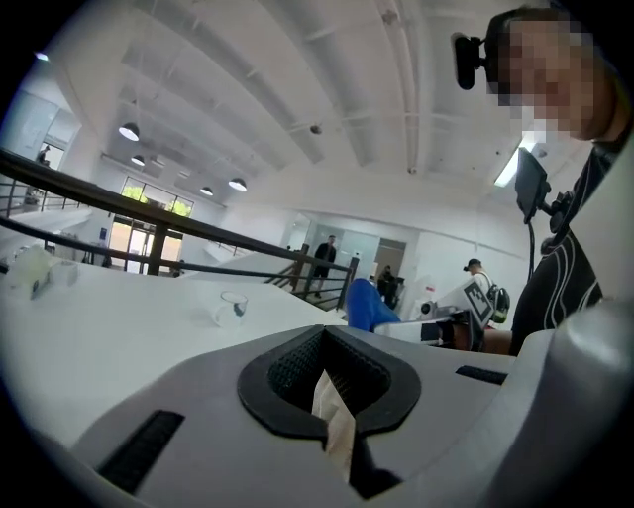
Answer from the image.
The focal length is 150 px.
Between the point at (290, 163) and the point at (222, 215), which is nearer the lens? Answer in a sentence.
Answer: The point at (290, 163) is nearer the lens.
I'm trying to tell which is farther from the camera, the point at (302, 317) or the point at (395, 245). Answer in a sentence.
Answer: The point at (395, 245) is further.
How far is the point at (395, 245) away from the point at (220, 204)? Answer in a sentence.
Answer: I'd say 7.29 meters.
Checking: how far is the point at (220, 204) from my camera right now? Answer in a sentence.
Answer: That's 5.79 meters.
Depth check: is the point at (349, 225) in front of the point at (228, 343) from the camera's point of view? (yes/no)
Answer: No
